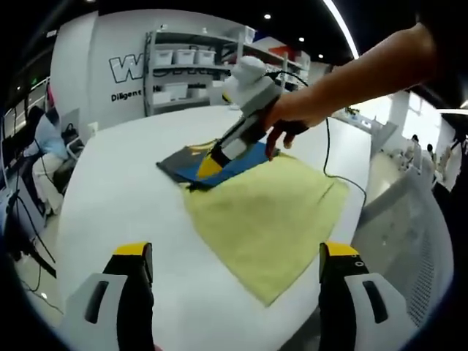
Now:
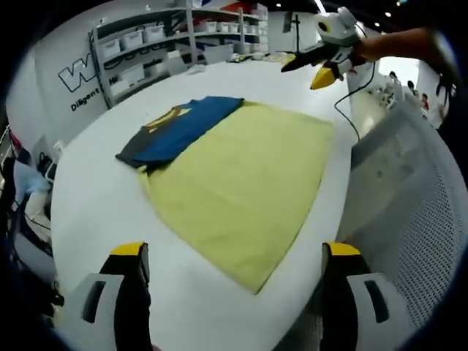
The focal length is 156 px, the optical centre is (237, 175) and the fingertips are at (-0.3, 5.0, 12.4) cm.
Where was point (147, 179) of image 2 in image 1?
[188, 195]
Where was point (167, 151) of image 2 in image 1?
[209, 177]
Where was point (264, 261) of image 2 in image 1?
[278, 281]
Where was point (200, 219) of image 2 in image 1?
[232, 240]
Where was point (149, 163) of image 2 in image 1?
[192, 182]
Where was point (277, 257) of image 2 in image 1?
[289, 281]
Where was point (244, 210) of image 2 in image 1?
[268, 241]
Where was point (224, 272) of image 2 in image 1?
[243, 285]
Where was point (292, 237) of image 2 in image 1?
[302, 268]
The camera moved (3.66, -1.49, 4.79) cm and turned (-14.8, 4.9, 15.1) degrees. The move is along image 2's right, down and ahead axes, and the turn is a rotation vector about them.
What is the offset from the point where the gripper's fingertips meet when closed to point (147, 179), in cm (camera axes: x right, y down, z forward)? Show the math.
Match in image 1: (188, 195)
Lens distortion: too large to triangulate
Depth by eye ≈ 22.0 cm
Right of the camera ≈ -14.4 cm
Down from the camera ≈ 0.7 cm
Offset = (right, down, depth) - fingertips = (-14.4, 0.7, 22.0) - (-0.3, 5.0, 12.4) = (-14.1, -4.3, 9.6) cm
Would the fingertips close on that exact spot? no
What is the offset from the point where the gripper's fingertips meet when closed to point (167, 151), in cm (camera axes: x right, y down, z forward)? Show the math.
Match in image 1: (209, 177)
Lens distortion: too large to triangulate
Depth by eye ≈ 27.1 cm
Right of the camera ≈ -13.1 cm
Down from the camera ≈ -4.5 cm
Offset = (right, down, depth) - fingertips = (-13.1, -4.5, 27.1) - (-0.3, 5.0, 12.4) = (-12.8, -9.5, 14.7) cm
Would the fingertips close on that exact spot? no
